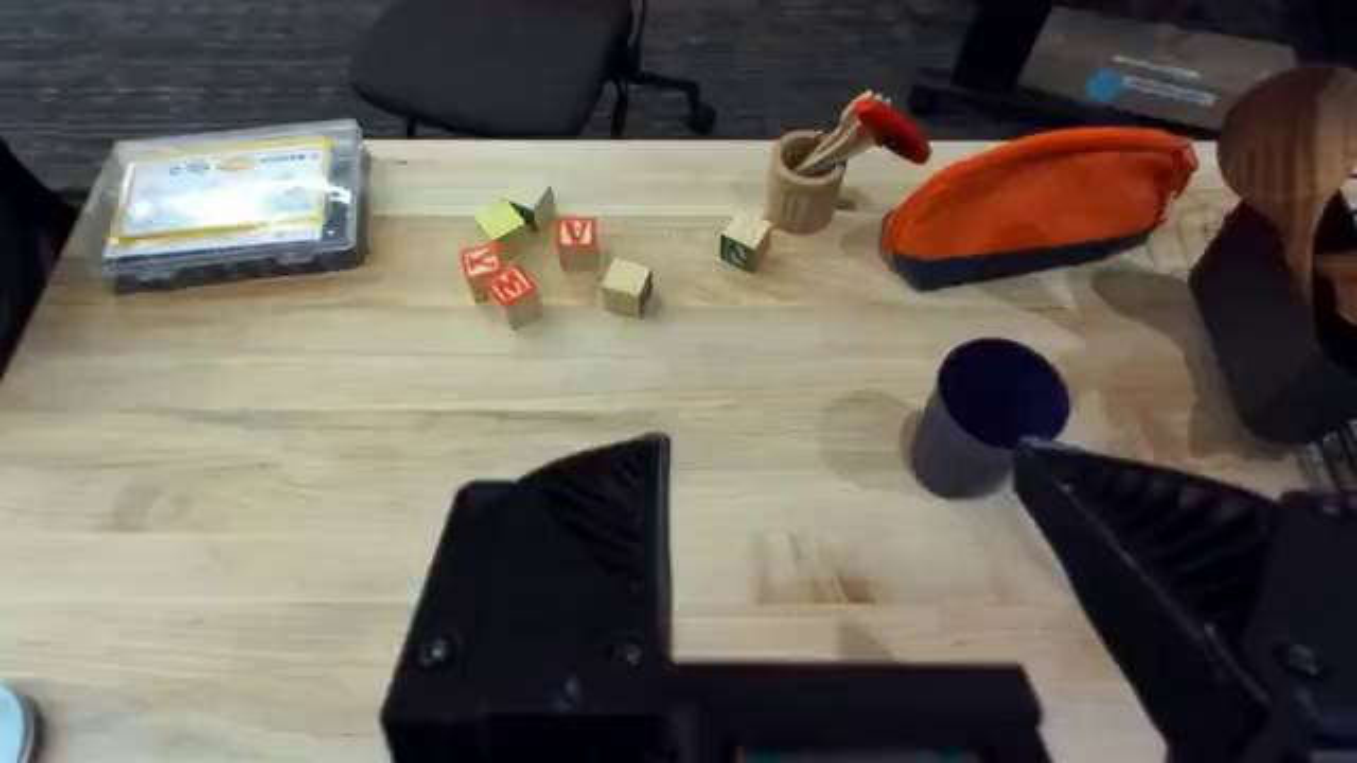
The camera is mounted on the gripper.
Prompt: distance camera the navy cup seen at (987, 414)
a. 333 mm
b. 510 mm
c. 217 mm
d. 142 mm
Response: b.

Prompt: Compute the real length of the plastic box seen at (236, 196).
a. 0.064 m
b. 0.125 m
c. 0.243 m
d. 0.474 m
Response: c.

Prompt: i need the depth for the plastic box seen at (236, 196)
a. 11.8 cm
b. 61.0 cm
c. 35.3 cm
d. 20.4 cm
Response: b.

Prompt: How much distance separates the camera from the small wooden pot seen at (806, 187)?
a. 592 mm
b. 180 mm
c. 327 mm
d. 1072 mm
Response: a.

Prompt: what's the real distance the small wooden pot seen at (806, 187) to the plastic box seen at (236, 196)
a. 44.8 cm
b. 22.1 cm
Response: a.

